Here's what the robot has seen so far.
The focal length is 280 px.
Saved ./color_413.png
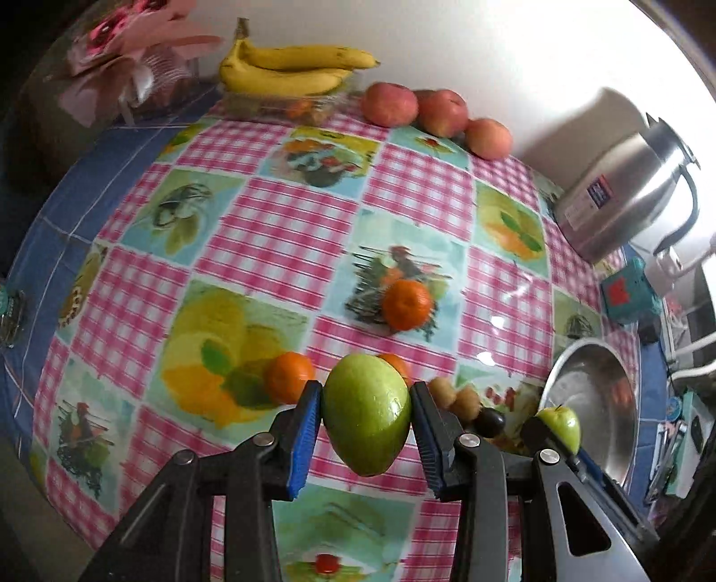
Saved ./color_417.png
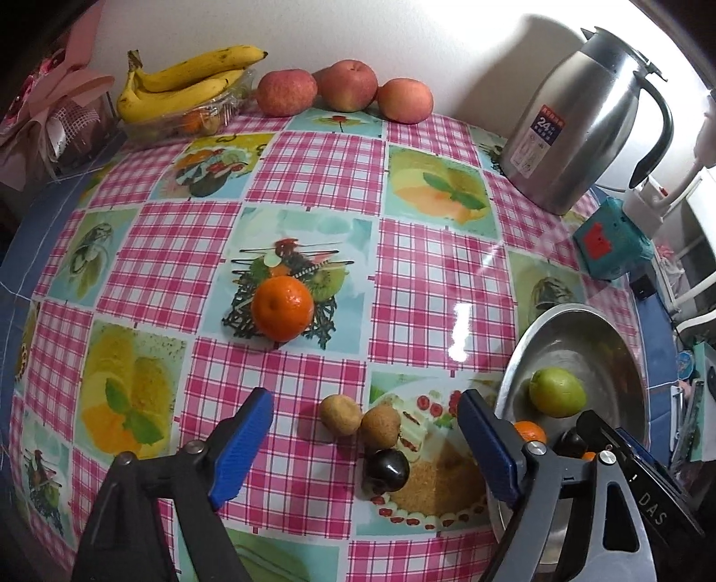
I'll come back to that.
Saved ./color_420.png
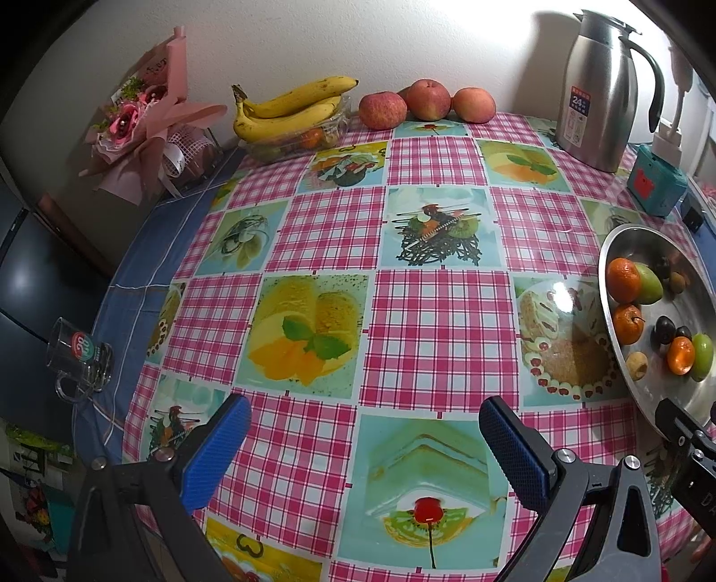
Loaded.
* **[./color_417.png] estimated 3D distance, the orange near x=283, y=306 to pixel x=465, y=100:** 400 millimeters
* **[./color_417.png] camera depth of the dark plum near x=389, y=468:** 138 millimeters
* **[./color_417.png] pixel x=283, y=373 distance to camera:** 170 millimeters
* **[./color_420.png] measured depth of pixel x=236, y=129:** 342 millimeters
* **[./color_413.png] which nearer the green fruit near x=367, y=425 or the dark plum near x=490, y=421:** the green fruit
